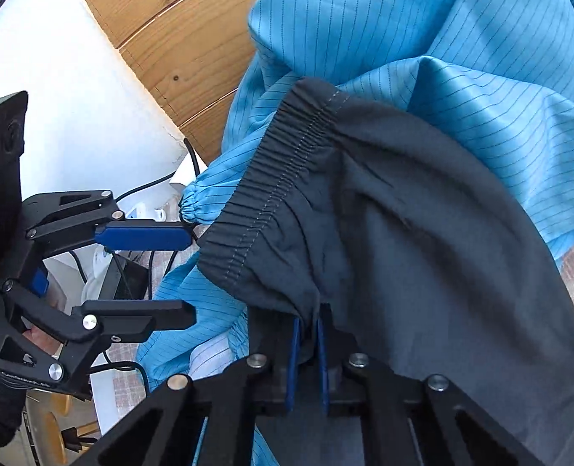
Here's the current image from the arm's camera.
Between the surface at (466, 311) and the surface at (185, 80), how much farther out is the latter? Use a full sentence.
Compared with the surface at (466, 311), the surface at (185, 80) is farther from the lens by 10.1 centimeters.

Okay, the surface at (240, 369) versus the surface at (221, 331): which one's closer to the camera? Use a full sentence.
Between the surface at (240, 369) and the surface at (221, 331), the one that comes first in depth is the surface at (240, 369).

What's the range from the camera to the surface at (158, 365)? Use a full sentence.
The camera sees the surface at (158, 365) at a depth of 17.4 centimeters.

